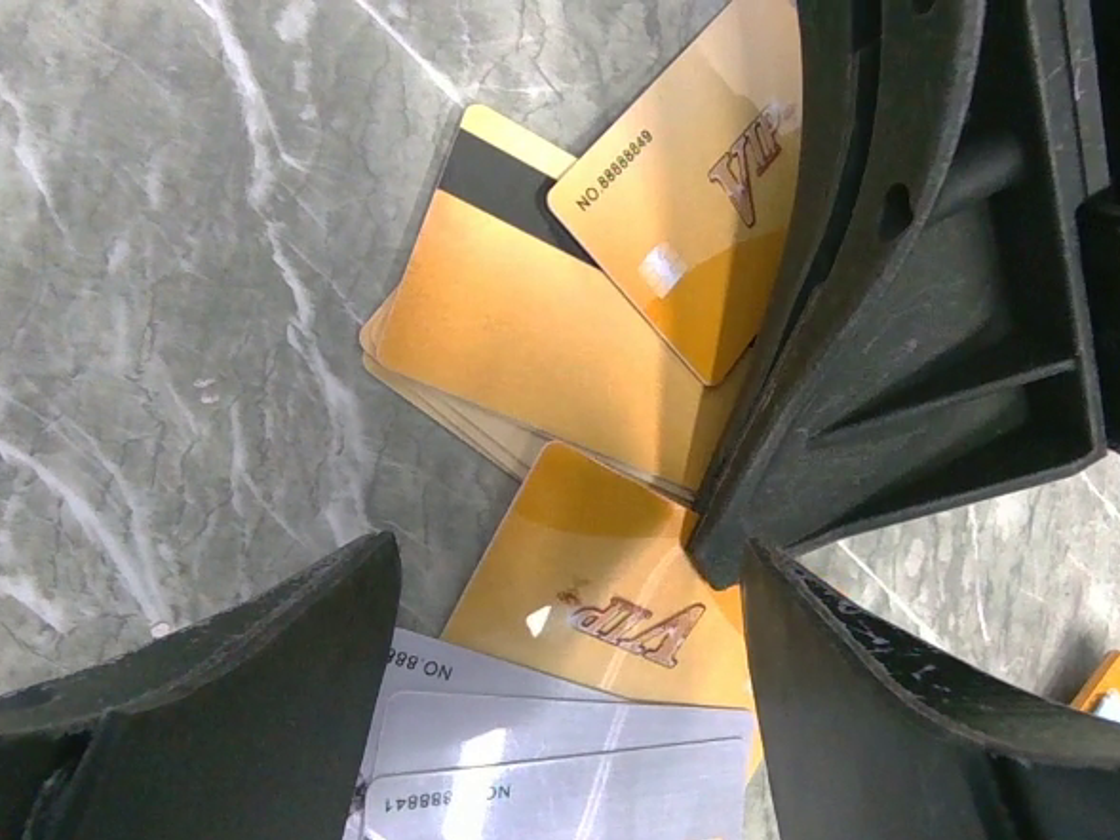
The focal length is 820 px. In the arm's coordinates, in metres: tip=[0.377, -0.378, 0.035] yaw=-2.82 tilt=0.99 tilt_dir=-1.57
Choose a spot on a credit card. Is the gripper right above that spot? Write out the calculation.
Credit card: pixel (603, 831)
Going straight down, the gripper lands at: (532, 550)
Offset right in the image: about 0.018 m
Offset up in the image: about -0.060 m
Image right, in the arm's axes = (cos(yaw), sin(yaw)) = (cos(-2.82), sin(-2.82)) = (-0.949, -0.316)
Image up, in the arm's axes = (-sin(yaw), cos(yaw)) = (0.316, -0.949)
Move = offset right * image right + offset up * image up = 0.018 * (-0.949, -0.316) + (-0.060) * (0.316, -0.949) = (-0.036, 0.051) m
Goal = tip + move = (0.377, -0.378) + (-0.036, 0.051) = (0.341, -0.327) m
Length of the move = sqrt((-0.036)^2 + 0.051^2) = 0.062 m
Lined up (within 0.02 m)? 0.062 >= 0.02, so no
